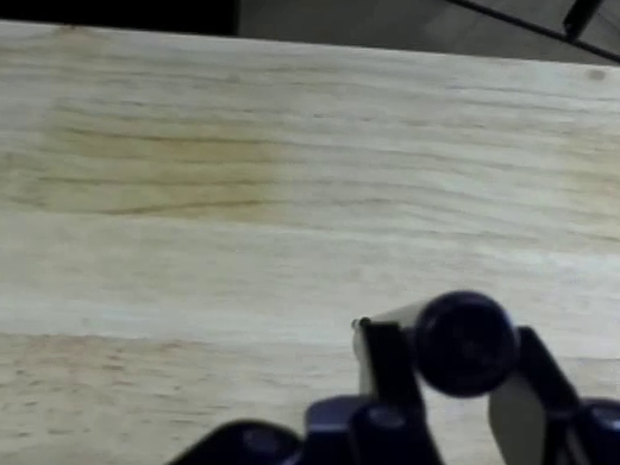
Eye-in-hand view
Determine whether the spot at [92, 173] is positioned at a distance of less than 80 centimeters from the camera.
Yes.
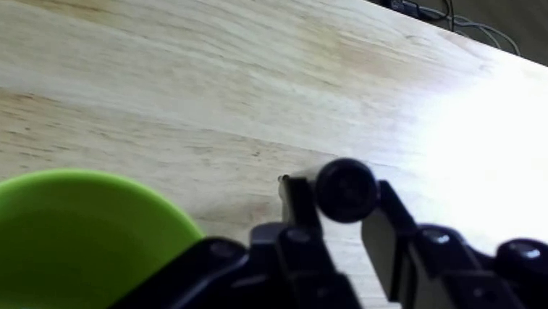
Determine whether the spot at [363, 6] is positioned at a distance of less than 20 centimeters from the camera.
No.
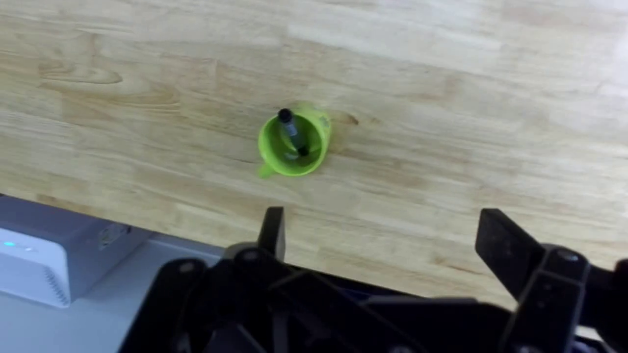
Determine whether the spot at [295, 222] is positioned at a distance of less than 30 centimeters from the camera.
No.
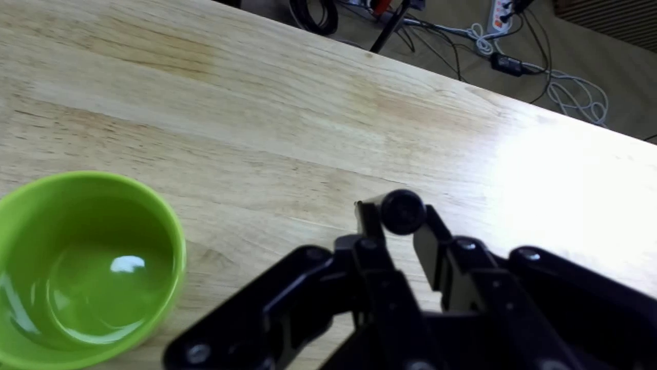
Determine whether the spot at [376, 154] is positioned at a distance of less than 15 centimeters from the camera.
No.
